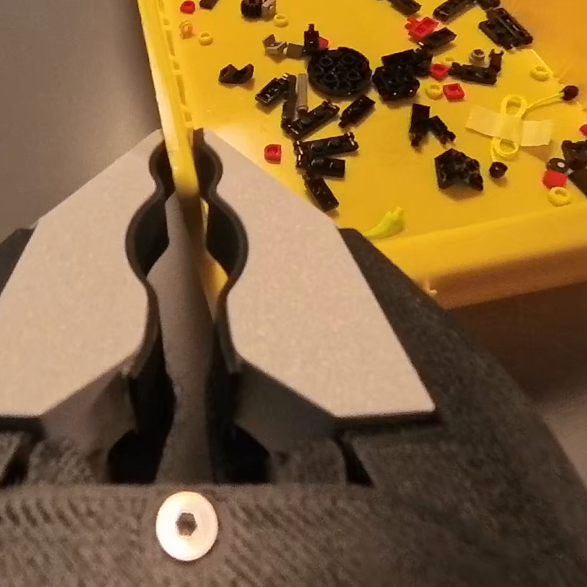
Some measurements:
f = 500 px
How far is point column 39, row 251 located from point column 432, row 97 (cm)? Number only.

21.8

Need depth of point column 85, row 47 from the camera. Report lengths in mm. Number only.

247

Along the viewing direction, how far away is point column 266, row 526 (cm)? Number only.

5.7

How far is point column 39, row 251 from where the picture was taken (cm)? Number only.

8.3

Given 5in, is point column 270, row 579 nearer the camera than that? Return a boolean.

True

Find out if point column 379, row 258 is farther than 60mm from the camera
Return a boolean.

True

